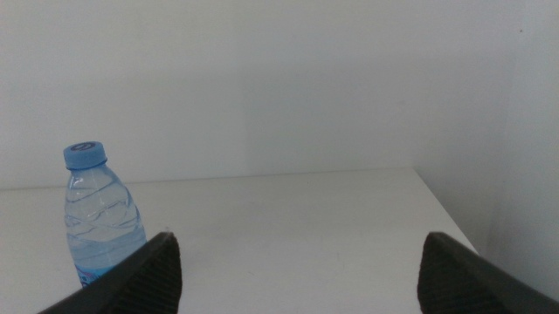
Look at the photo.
Straight-line range from the fingertips to the bottle @ (106,234): 11 inches.
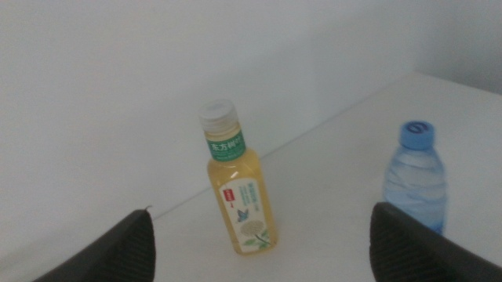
Straight-line range from the fingertips to the bottle @ (234,169): 10 inches.
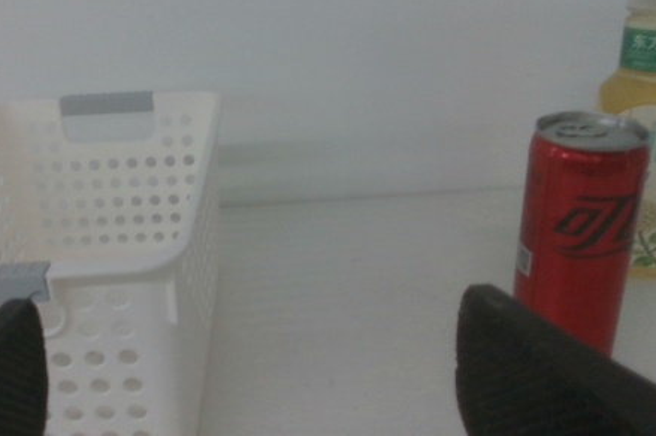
Straight-line range from the fingertips to the bottle @ (650,91): 16 inches.
